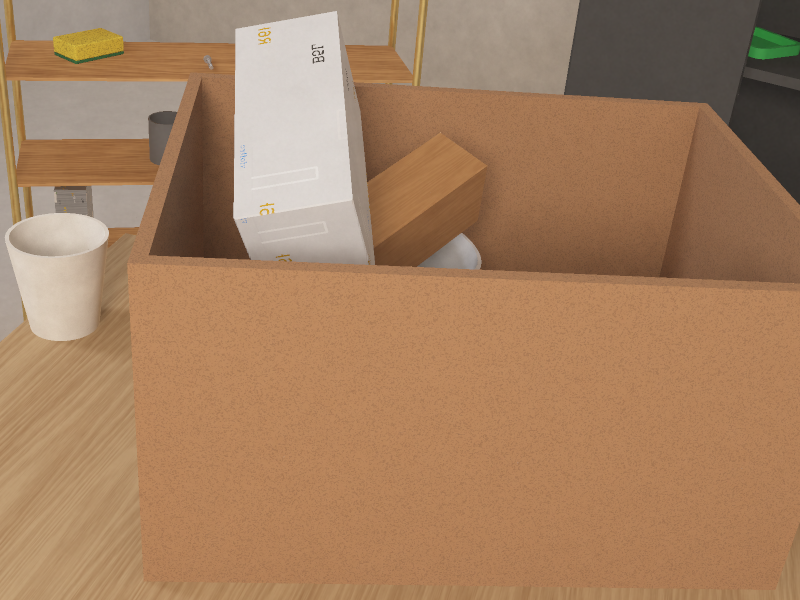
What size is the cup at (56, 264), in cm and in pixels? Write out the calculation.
Actual size ≈ 10.6 cm
Opposite edges: (56, 340), (57, 213)
Size in pixels = √((57 - 56)² + (340 - 213)²) = 127 px
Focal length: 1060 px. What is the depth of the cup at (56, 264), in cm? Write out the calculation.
Depth = focal length × actual size / size in pixels = 1060 × 10.6 / 127 = 88.5 cm
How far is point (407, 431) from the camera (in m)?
0.598
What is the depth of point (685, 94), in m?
1.669
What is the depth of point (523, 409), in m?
0.595
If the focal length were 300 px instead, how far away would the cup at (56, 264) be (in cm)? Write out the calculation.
Depth = focal length × actual size / size in pixels = 300 × 10.6 / 127 = 25.0 cm
